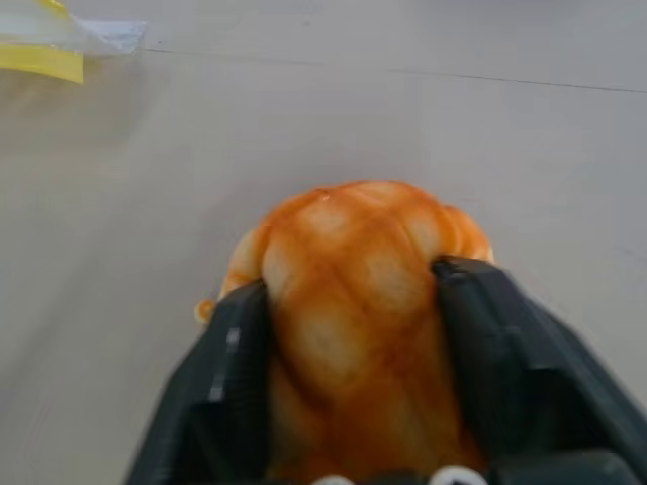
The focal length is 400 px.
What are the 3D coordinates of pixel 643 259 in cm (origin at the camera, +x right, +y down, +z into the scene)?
(10.4, 0.6, 12.6)

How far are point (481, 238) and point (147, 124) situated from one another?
133 millimetres

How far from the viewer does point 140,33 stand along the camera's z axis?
0.19 metres

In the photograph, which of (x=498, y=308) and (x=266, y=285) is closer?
(x=498, y=308)

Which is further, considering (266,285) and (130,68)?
(130,68)

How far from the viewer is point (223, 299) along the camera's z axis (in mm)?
82

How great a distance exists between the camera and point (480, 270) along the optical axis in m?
0.08

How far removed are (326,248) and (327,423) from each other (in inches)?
1.38

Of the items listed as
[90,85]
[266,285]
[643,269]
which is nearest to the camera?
[266,285]

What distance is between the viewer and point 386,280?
82 mm

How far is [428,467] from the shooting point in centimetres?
7.3

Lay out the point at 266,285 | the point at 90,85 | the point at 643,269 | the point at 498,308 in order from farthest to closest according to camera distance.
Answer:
the point at 90,85 > the point at 643,269 > the point at 266,285 > the point at 498,308

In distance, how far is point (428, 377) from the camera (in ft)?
0.26

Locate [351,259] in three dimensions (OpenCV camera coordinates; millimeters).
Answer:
(7, 4, 84)

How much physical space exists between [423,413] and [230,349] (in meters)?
0.04

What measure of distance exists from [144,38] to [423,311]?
0.19 meters

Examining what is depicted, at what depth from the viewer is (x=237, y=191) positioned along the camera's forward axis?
0.14 metres

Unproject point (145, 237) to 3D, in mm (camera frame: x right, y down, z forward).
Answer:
(-54, -1, 124)

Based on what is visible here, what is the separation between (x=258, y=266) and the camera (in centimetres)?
10.1

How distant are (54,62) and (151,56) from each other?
4.1cm

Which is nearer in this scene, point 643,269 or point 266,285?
point 266,285

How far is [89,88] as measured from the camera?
0.17 meters
